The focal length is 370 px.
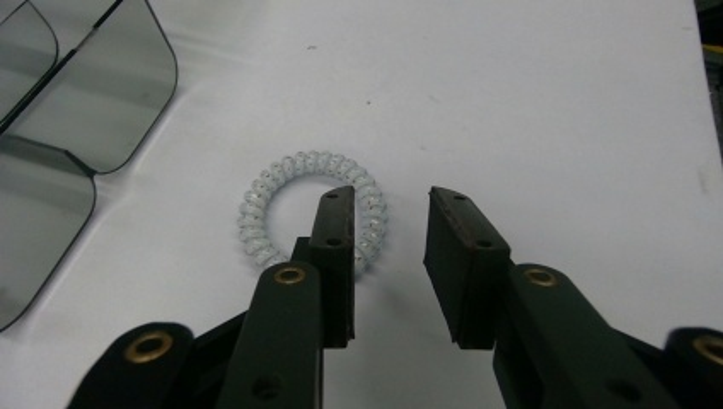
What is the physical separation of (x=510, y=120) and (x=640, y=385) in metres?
0.13

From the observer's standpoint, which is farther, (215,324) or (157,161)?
(157,161)

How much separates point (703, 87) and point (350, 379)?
200 mm

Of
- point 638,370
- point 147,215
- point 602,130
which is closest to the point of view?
point 638,370

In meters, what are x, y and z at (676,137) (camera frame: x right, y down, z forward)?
(0.134, -0.029, 0.156)

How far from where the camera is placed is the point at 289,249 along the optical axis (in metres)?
0.13

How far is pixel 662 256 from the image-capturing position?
5.18 inches

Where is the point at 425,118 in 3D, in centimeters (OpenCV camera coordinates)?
(2.8, -3.7, 15.8)

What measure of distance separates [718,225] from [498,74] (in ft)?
0.34

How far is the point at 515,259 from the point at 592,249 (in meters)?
0.03

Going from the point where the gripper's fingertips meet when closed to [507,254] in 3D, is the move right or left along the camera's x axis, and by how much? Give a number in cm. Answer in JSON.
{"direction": "right", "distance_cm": 2.0}

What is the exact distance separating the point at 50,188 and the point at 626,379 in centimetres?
15.1

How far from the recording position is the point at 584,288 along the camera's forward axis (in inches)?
4.97

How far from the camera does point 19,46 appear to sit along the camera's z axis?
0.502 ft

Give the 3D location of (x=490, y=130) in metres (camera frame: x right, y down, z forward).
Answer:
(0.055, -0.032, 0.155)

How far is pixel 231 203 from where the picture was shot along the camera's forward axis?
139 millimetres

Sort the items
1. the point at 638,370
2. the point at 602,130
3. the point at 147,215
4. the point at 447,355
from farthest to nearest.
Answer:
the point at 602,130 → the point at 147,215 → the point at 447,355 → the point at 638,370

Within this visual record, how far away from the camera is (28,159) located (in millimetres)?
106

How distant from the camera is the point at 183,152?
0.15m

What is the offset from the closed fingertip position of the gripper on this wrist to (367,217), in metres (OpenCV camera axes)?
(-0.006, -0.004, 0.018)

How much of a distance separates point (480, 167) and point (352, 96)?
0.207 ft

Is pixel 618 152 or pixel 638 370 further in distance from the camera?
pixel 618 152

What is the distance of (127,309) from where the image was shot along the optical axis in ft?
0.40

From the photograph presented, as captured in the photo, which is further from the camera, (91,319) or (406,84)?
(406,84)

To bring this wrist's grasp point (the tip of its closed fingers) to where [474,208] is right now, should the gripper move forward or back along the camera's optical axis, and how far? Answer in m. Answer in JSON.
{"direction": "back", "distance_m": 0.024}

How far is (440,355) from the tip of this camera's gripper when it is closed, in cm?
4.2

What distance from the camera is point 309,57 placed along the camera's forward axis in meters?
0.17
